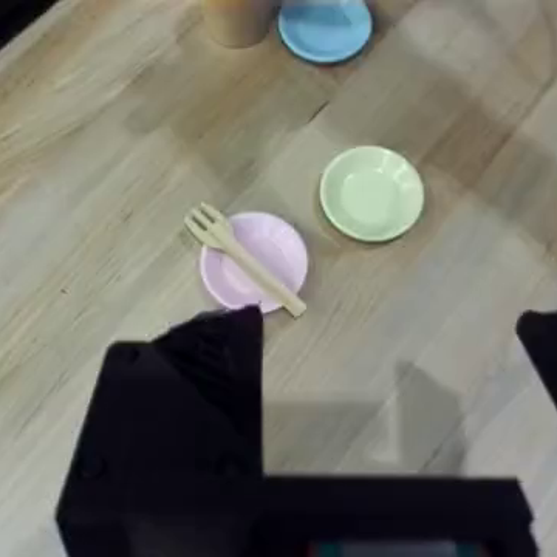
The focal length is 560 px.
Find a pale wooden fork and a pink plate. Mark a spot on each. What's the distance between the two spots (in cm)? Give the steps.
Pale wooden fork: pixel (205, 222), depth ≈ 42.1 cm
Pink plate: pixel (266, 234), depth ≈ 42.5 cm
Difference across the image ≈ 4.7 cm
Depth difference = 42.5 − 42.1 = 0.4 cm
Straight-line distance = √(difference across the image² + depth difference²) = √(4.7² + 0.4²) = 4.7 cm
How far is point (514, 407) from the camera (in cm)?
39.7
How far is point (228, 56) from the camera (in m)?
0.478
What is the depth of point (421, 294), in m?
0.420
